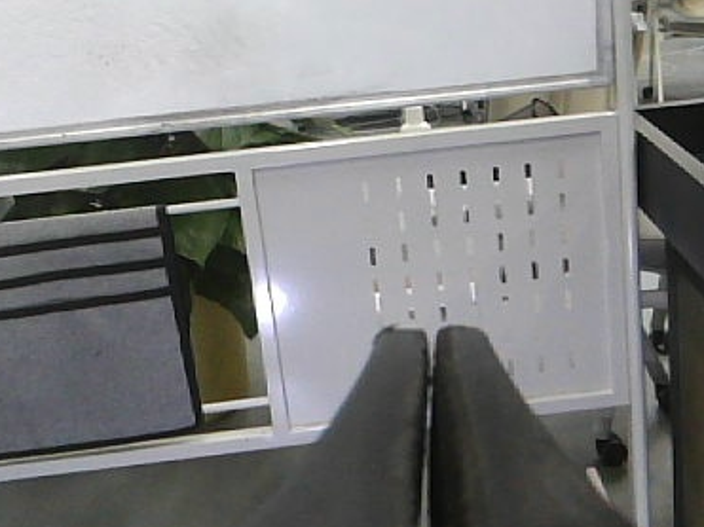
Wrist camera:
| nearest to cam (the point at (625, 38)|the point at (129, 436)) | the point at (625, 38) |
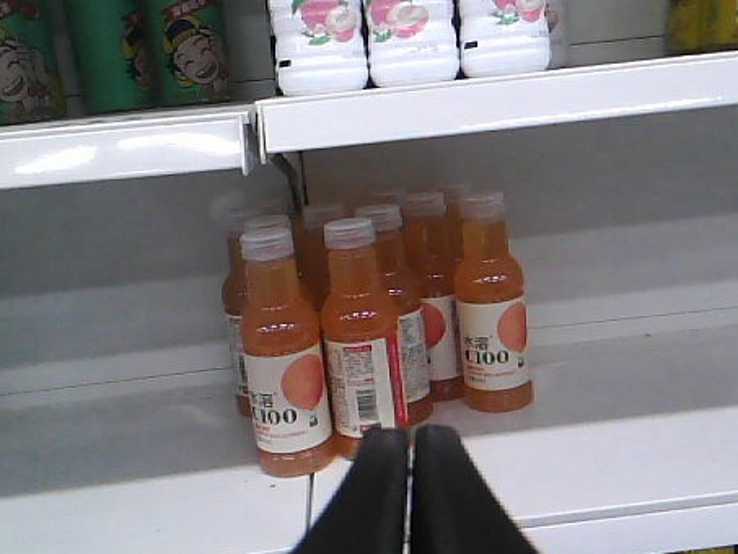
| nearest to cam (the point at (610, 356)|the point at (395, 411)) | the point at (395, 411) |
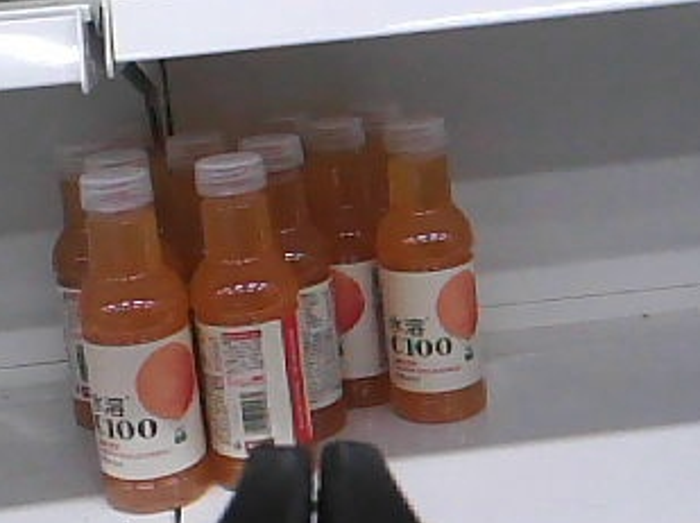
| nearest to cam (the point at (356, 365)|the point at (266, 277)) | the point at (266, 277) |
